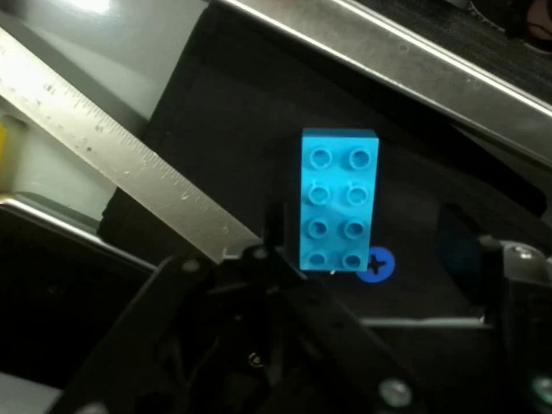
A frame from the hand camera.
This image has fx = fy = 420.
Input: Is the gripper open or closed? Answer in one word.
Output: Open
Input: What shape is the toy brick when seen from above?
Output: The toy brick is a rectangle with round studs on top.
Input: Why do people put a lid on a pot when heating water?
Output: A lid keeps the heat in, so the water boils faster.
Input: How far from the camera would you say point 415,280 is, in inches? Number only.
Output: 8.9
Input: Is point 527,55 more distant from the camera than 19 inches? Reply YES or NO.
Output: YES
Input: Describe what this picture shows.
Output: A light blue toy brick lies on a dark surface near the black gripper, with a metal ruler and other metal-edged items around it.
